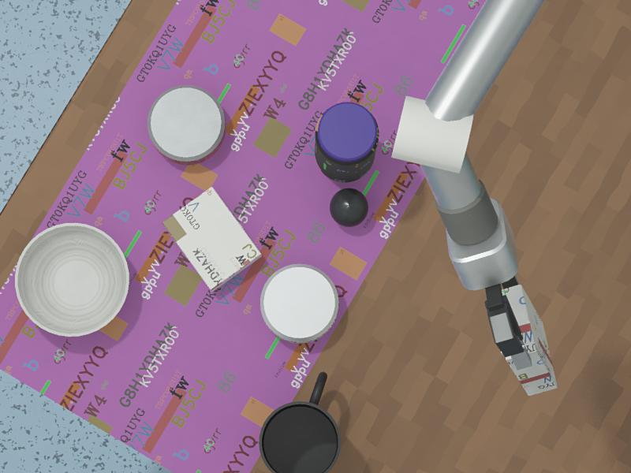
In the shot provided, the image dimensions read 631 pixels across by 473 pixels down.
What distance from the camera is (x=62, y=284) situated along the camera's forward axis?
216.8cm

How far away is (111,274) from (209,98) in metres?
0.221

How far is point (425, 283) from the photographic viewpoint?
2174mm

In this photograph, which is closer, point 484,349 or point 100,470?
point 484,349

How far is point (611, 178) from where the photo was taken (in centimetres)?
218.8

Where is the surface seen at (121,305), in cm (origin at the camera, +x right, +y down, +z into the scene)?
(-20.9, 7.4, 212.5)

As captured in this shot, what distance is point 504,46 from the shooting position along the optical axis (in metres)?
1.636

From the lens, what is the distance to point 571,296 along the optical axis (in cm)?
217.3

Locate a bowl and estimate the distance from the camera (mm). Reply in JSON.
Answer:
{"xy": [72, 279], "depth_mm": 2168}

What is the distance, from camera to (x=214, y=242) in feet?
7.054

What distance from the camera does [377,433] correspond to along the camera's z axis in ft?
7.070

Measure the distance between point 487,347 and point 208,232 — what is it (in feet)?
1.083

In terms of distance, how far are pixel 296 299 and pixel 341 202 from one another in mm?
116

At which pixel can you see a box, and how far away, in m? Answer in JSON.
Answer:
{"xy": [211, 239], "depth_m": 2.150}

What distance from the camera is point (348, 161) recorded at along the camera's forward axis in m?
2.042

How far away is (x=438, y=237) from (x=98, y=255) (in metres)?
0.373

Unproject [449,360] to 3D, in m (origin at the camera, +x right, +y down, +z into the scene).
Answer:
(0.147, 0.136, 2.164)
